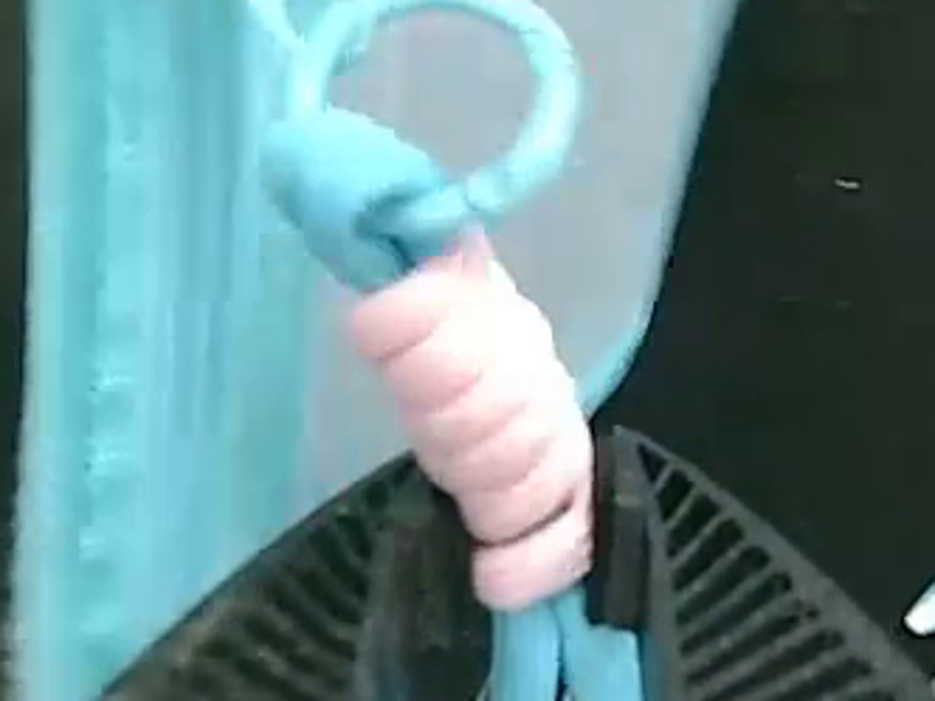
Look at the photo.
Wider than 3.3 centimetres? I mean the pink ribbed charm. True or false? False
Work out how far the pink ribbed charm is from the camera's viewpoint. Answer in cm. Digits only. 11.3
